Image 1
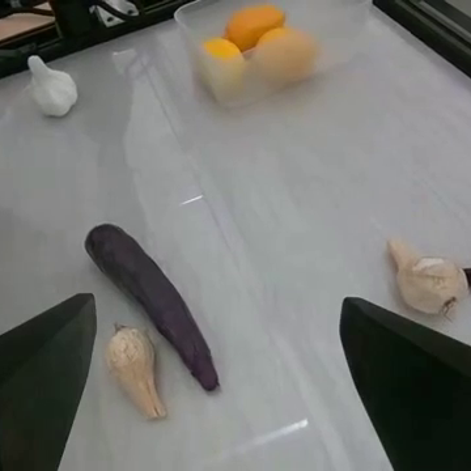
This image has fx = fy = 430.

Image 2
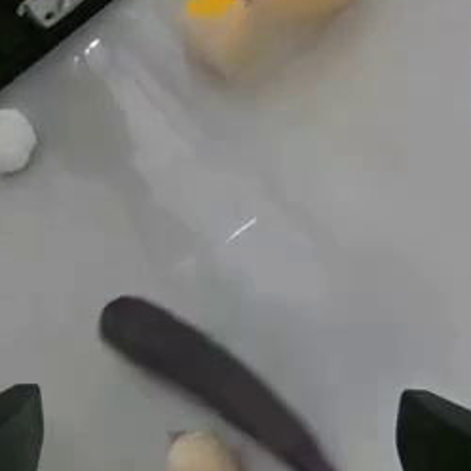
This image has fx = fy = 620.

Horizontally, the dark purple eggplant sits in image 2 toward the left.
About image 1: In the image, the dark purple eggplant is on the left.
